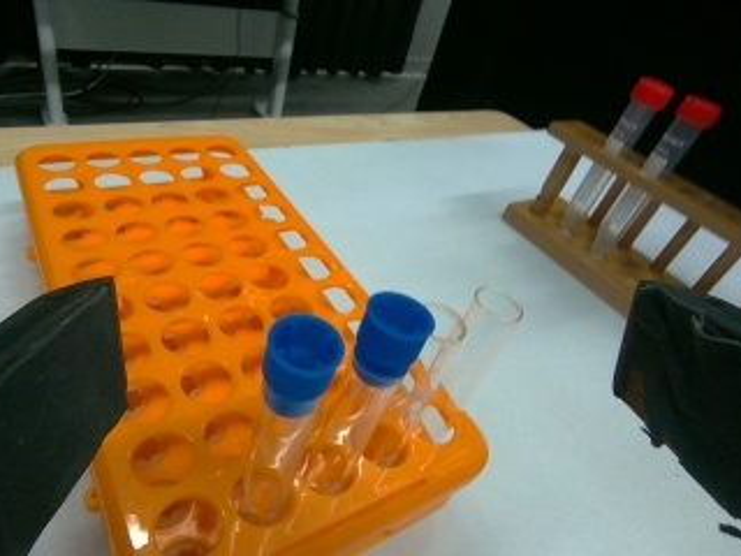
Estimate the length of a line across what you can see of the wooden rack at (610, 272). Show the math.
True span ≈ 9.2 cm
Opposite edges: (623, 311), (694, 183)
Apparent span = √((694 − 623)² + (311 − 183)²) = 146 px
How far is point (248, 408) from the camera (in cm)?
16.9
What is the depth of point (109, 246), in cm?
21.6
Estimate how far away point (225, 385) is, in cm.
17.8
